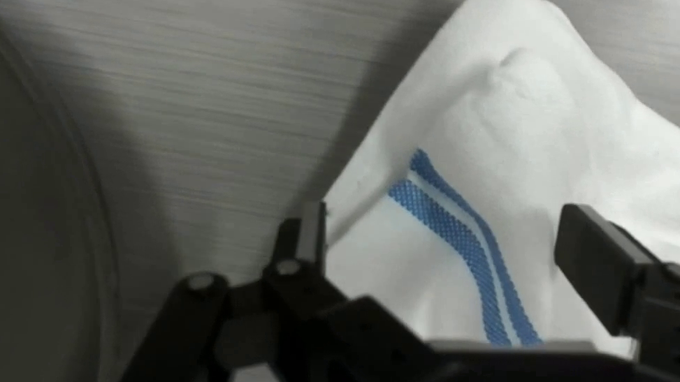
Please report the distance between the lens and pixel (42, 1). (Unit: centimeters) Pixel (42, 1) sits about 22.0 centimeters away.
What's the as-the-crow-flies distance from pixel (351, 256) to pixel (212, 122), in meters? roughly 0.087 meters
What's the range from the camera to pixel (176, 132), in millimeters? Estimated at 230 millimeters.
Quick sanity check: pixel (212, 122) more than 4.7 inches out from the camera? Yes.
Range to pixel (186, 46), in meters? Roughly 0.222 meters from the viewpoint.
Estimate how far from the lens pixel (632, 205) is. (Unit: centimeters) Around 19.5 centimeters.
